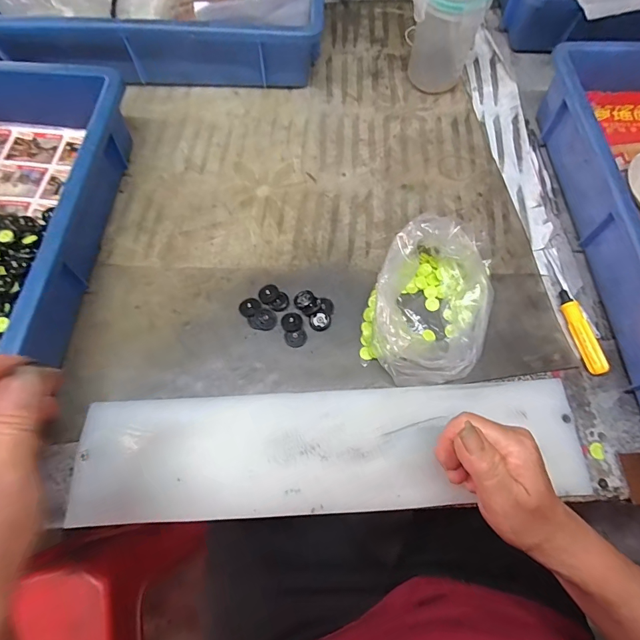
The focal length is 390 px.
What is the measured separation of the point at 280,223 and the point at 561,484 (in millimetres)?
346

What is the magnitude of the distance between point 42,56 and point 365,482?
0.559m

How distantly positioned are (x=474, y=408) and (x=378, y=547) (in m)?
0.185

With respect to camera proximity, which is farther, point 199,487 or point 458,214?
point 458,214

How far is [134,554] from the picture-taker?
1.535 feet

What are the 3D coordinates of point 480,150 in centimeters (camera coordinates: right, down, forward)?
(18.7, -19.9, 45.6)

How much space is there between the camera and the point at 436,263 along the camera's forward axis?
38.2 centimetres

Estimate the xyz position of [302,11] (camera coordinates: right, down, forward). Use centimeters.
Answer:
(-2.1, -35.9, 45.4)

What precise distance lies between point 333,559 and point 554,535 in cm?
21.7

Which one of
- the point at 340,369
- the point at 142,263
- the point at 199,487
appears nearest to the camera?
the point at 199,487

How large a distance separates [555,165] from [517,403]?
0.286 meters

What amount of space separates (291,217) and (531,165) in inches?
11.14

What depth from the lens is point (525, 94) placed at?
1.611 ft

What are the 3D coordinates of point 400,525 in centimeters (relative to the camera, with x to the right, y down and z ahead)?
(8.3, 21.3, 40.3)

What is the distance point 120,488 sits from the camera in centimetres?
30.1

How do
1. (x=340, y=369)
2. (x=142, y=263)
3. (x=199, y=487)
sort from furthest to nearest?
(x=142, y=263) → (x=340, y=369) → (x=199, y=487)

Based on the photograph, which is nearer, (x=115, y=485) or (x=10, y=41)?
(x=115, y=485)

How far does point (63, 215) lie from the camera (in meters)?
0.319

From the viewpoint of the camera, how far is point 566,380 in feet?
1.140

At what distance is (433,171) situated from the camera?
0.443 m

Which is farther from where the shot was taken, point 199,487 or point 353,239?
point 353,239

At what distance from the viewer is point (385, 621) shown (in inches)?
11.86

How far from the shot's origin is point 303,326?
1.195 feet
